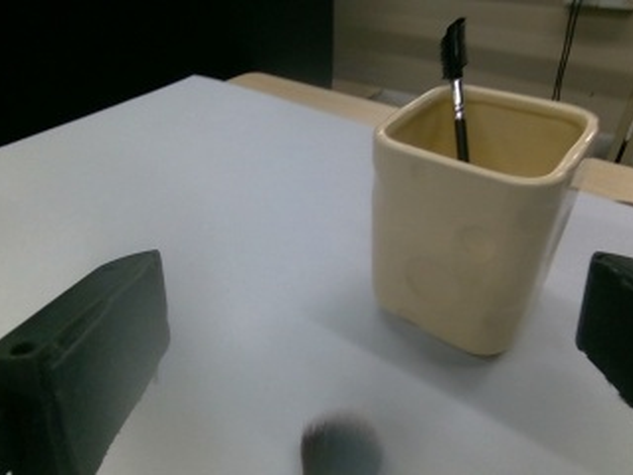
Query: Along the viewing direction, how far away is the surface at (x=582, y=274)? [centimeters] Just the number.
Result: 25.8
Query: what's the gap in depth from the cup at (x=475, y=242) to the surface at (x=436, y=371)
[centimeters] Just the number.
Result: 4.3
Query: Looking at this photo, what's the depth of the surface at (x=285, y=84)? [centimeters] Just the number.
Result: 62.2
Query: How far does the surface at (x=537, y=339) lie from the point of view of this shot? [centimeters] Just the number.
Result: 22.5
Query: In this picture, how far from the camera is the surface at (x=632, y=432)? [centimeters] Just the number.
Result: 18.3
